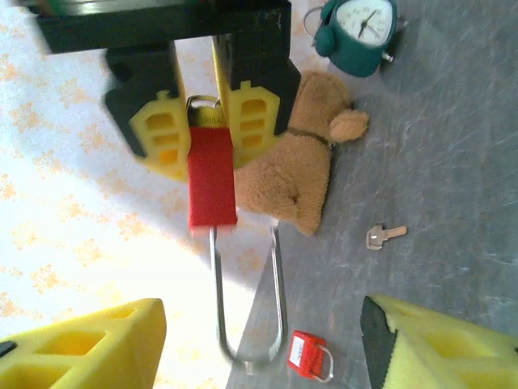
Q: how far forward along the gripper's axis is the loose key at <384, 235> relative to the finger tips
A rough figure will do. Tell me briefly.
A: The loose key at <384, 235>: 7 inches.
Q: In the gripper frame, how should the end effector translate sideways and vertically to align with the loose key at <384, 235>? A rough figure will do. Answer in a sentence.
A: Shift 4 inches to the right and 3 inches down.
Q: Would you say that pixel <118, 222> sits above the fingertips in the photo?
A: Yes.
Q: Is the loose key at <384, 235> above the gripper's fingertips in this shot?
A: Yes.
